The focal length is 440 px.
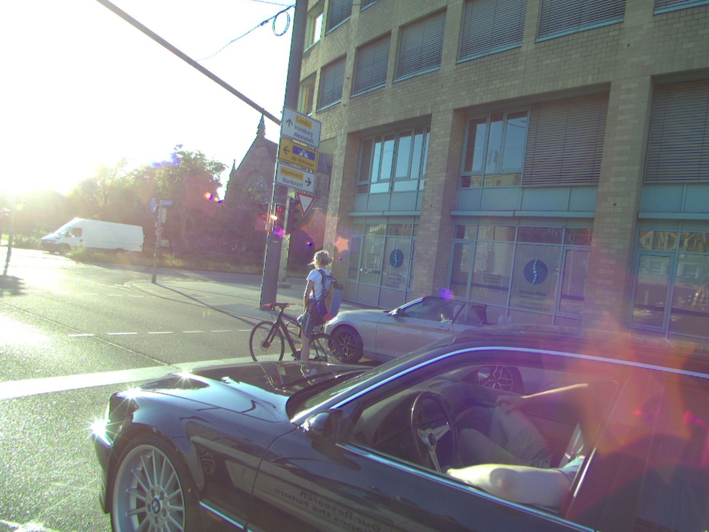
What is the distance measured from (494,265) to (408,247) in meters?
3.65

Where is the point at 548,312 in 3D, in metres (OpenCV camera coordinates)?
(5.60, 1.28, 12.33)

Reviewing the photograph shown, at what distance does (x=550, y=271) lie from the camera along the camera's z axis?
1240 cm

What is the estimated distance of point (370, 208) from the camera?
18058 mm

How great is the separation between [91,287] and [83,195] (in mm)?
77829

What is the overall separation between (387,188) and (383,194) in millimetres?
2300

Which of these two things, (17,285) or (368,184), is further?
(368,184)

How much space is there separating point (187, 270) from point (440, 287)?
22522 millimetres

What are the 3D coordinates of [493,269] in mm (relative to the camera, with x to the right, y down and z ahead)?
(4382, 108, 13564)

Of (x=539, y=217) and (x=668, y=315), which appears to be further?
(x=539, y=217)

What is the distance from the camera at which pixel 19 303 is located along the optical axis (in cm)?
953

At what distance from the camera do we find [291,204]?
23.3 m

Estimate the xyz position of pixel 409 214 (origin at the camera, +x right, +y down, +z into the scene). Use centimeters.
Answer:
(200, -178, 1588)

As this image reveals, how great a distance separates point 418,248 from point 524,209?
3607 mm

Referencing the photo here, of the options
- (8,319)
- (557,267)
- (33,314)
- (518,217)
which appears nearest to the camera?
(8,319)

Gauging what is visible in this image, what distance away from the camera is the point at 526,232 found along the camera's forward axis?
1458 cm

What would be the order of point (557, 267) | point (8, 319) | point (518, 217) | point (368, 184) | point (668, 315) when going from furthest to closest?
point (368, 184)
point (518, 217)
point (557, 267)
point (668, 315)
point (8, 319)

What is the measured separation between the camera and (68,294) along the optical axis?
40.6 feet

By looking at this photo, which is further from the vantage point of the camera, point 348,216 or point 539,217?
point 348,216

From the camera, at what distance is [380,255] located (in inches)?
684

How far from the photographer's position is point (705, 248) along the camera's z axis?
40.7 ft

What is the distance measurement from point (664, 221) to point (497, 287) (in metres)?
4.65

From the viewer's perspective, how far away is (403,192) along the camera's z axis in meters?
19.8
